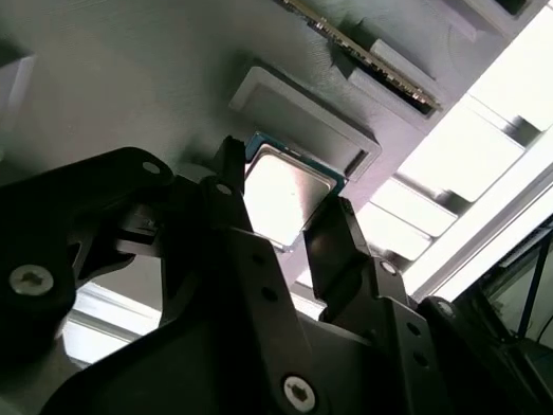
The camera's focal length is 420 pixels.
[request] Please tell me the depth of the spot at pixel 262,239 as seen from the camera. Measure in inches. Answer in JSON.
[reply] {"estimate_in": 3.8}
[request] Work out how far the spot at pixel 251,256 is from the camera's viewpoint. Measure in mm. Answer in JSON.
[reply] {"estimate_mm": 87}
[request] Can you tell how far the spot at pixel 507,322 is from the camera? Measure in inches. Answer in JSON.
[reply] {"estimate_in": 48.9}
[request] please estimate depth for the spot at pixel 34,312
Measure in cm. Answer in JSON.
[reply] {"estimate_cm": 5.9}
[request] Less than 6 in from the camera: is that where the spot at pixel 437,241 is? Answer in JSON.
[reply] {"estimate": false}
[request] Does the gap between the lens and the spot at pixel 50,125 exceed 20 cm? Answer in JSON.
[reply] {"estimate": false}
